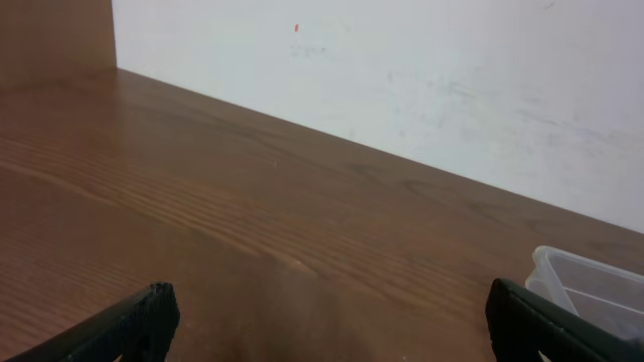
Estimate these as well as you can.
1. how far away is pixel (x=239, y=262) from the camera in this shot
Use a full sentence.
Pixel (x=239, y=262) sits 314 millimeters from the camera.
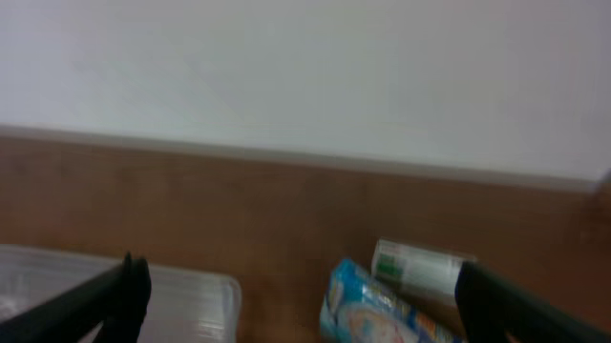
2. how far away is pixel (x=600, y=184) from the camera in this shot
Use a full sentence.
Pixel (x=600, y=184) sits 600 millimeters from the camera.
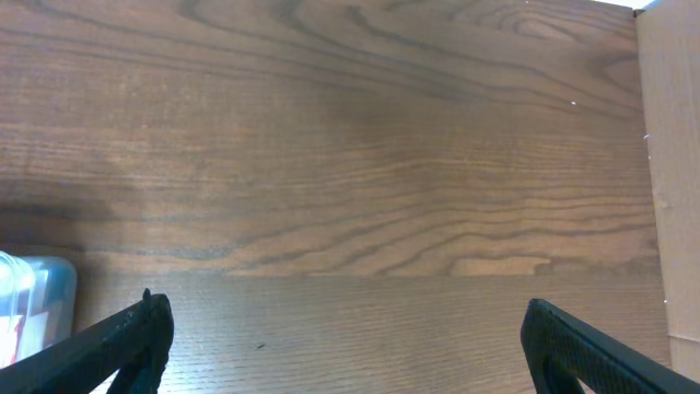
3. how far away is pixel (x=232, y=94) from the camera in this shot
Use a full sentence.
Pixel (x=232, y=94) sits 347 millimeters from the camera.
